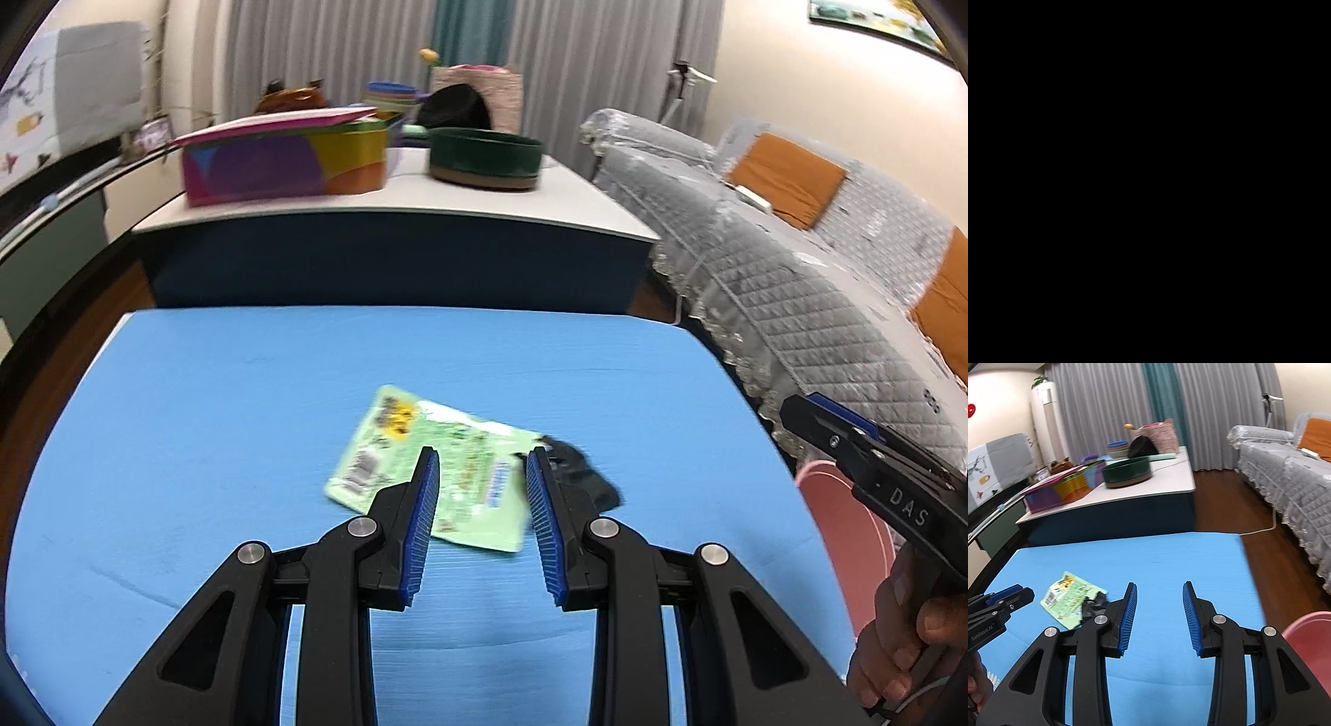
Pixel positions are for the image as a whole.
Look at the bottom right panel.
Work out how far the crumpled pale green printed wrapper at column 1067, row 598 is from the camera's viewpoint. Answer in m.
0.286 metres
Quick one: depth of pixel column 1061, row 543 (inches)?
18.6 inches
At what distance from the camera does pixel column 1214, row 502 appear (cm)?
119.5 centimetres
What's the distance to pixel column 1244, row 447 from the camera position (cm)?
112.8 centimetres
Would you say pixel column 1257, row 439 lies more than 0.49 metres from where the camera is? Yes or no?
yes
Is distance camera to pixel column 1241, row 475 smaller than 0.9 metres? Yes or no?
no
